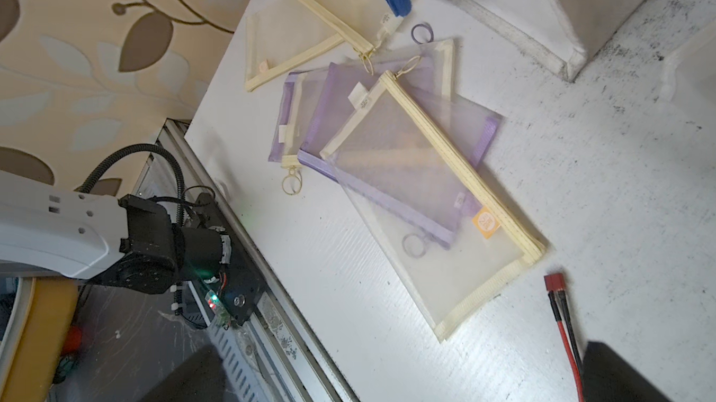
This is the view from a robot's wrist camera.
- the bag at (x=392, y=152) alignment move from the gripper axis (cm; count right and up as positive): (-0.5, -6.6)
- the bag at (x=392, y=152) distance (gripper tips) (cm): 28.2
